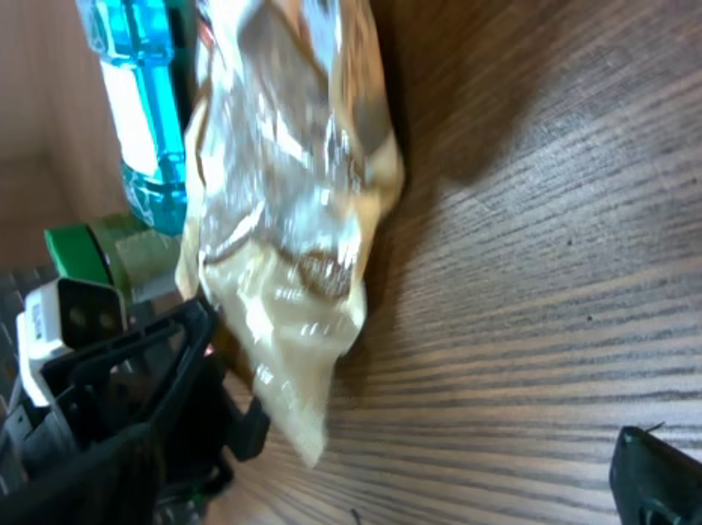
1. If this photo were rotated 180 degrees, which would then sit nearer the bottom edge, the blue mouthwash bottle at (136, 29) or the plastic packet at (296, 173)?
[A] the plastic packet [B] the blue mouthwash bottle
B
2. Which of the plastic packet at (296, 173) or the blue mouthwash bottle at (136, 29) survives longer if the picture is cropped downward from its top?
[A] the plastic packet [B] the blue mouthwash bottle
A
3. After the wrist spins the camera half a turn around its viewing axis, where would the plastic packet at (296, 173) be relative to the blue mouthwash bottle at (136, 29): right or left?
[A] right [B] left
B
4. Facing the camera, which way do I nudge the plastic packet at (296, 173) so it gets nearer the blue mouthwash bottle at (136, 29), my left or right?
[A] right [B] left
A
